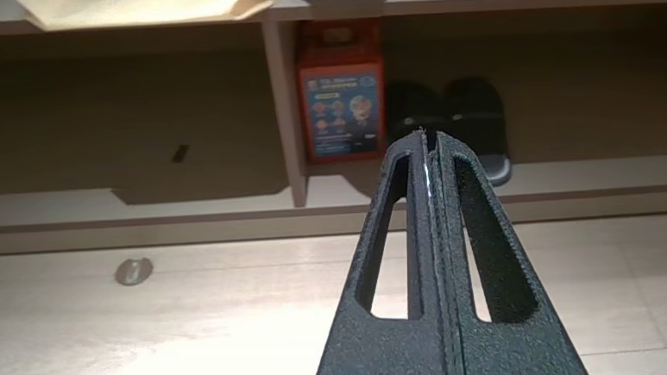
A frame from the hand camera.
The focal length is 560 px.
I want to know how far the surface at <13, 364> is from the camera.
851mm
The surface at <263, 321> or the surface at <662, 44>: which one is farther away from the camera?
The surface at <662, 44>
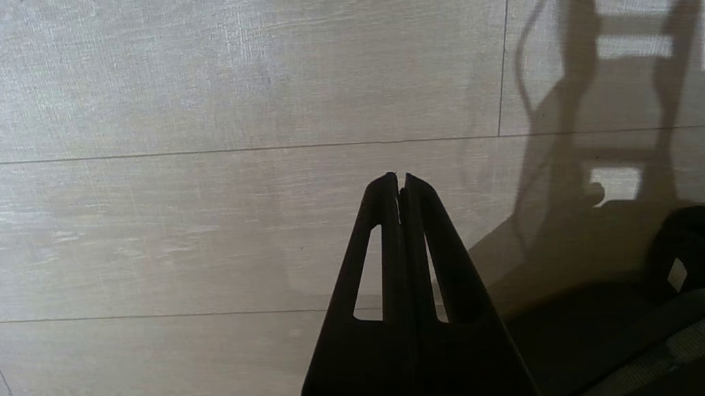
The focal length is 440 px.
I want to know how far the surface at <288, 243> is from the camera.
481mm
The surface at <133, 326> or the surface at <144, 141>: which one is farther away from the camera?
The surface at <133, 326>
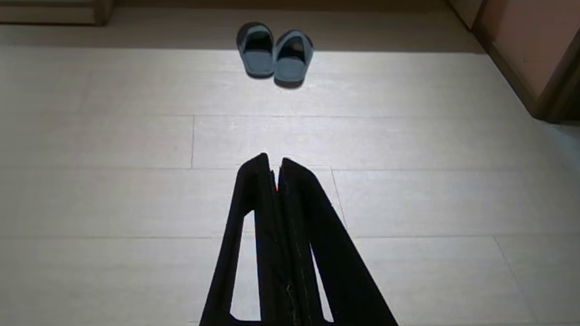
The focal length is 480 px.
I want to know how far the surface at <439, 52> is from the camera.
1538mm
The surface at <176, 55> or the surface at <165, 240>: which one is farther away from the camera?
The surface at <176, 55>
